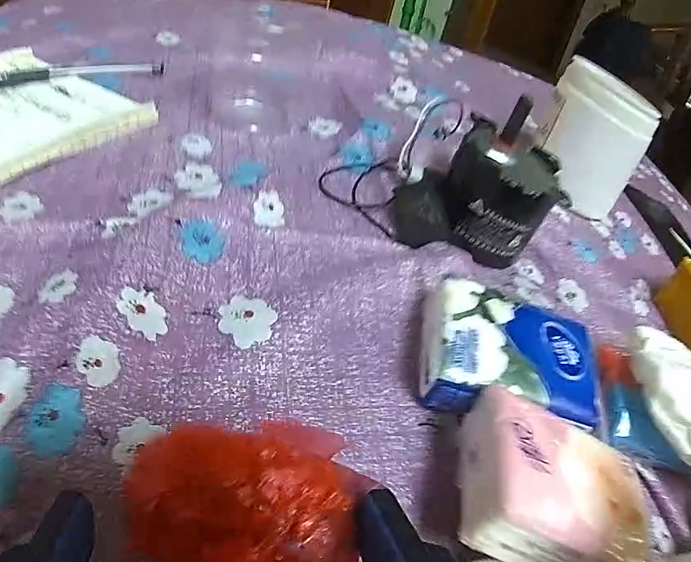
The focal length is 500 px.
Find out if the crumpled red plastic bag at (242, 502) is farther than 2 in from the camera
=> Yes
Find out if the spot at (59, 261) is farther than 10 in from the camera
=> No
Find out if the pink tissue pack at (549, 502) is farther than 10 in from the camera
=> No
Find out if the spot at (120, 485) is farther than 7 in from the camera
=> No
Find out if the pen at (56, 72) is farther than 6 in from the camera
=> Yes
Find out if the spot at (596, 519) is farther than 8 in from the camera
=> No
